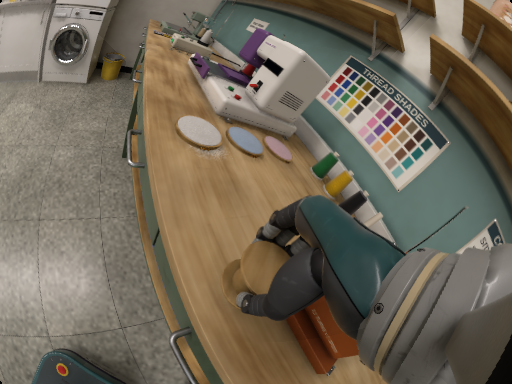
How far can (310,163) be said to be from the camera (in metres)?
0.720

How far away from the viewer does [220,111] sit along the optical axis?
0.502m

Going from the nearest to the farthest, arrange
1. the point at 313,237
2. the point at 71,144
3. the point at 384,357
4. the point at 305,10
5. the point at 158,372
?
the point at 384,357 < the point at 313,237 < the point at 158,372 < the point at 305,10 < the point at 71,144

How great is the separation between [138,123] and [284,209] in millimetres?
534

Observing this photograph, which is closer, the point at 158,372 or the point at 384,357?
the point at 384,357

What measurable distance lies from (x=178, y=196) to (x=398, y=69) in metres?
0.929

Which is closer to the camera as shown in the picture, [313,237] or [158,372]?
[313,237]

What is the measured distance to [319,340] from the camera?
8.53 inches

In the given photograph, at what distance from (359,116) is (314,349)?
82.0cm

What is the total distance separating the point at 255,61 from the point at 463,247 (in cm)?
106.7

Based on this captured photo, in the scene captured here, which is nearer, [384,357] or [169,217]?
[384,357]

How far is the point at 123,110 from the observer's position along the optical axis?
1.415 metres

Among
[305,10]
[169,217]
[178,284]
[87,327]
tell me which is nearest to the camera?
[178,284]

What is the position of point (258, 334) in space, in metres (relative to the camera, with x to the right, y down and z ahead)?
(0.003, 0.185, 0.202)

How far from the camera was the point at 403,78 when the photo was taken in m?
0.527

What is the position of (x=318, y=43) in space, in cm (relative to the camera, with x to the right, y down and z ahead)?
(34.3, -81.5, 79.2)

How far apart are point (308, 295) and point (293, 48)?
0.605m

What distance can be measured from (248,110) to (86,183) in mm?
1092

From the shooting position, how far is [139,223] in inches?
30.17

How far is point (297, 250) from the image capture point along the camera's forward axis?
189mm

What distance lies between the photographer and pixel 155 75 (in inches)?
18.61

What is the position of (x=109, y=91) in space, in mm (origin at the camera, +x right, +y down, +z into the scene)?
(-1572, -1079, 1432)

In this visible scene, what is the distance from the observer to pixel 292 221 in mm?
156
